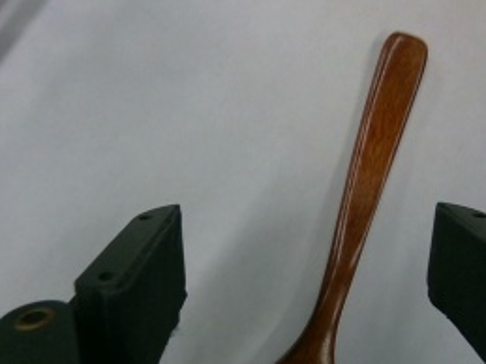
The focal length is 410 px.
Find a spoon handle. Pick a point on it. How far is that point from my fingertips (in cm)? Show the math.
Where the fingertips would meet: pixel (310, 230), depth ≈ 11.4 cm
Spoon handle: pixel (404, 53), depth ≈ 14.2 cm
Ahead = object depth - fingertip depth = 14.2 - 11.4 = 2.8 cm
Right of the fingertips ≈ 3.5 cm
Down from the fingertips ≈ -6.0 cm
Total distance = √(ahead² + right² + down²) = √(2.8² + 3.5² + (-6.0)²) = 7.5 cm
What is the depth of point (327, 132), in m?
0.145
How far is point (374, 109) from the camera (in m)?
0.142
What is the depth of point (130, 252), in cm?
7.5
